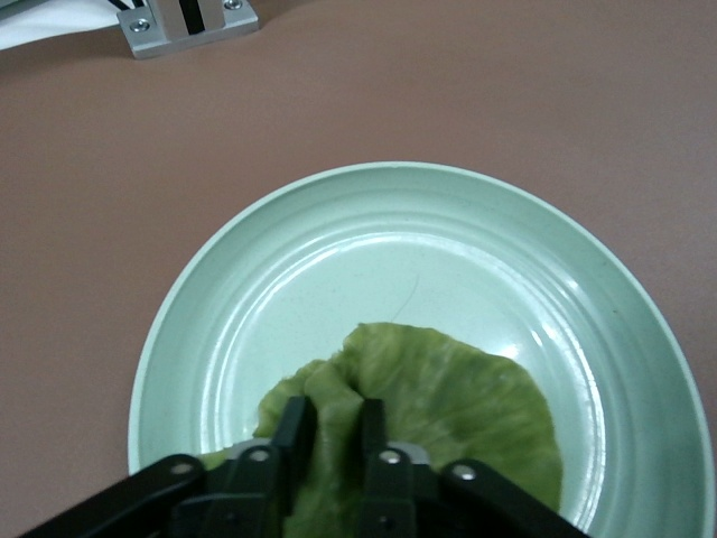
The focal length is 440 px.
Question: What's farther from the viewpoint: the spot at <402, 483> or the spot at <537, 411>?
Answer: spot at <537, 411>

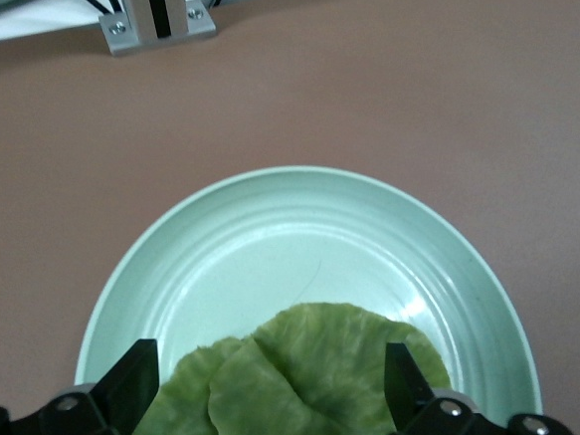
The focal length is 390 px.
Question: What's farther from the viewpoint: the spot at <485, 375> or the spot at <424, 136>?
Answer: spot at <424, 136>

